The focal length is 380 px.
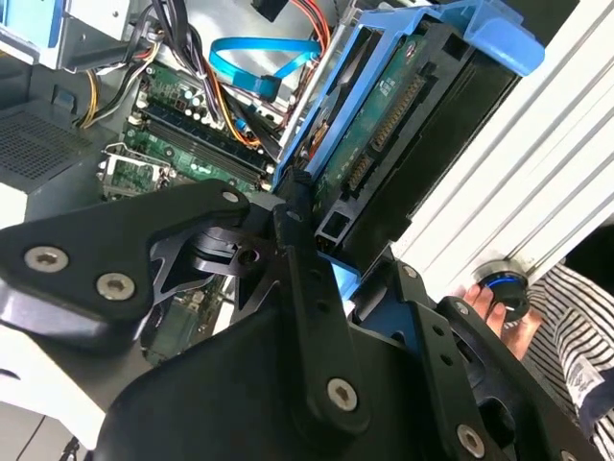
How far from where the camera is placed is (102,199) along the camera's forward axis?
459mm

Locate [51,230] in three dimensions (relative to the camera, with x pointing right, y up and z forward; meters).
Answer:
(-0.047, 0.000, 0.070)

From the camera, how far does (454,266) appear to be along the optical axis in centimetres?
49.5

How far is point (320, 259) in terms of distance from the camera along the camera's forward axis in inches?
3.84

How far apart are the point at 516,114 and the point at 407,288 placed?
0.365m

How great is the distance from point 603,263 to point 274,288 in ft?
2.316

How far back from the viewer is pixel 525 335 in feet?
1.595

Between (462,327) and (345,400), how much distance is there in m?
0.062

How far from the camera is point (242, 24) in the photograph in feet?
1.196

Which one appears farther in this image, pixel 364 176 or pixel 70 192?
pixel 70 192

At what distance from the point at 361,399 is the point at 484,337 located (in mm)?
59

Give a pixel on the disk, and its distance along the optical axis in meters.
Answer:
(403,126), 0.107 meters

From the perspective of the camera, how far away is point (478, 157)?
41.9 cm

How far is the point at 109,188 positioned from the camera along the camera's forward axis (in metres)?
0.415

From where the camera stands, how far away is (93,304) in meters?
0.061

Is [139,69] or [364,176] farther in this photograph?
[139,69]

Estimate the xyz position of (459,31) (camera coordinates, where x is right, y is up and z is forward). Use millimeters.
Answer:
(39, 51, 97)

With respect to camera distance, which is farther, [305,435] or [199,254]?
[199,254]
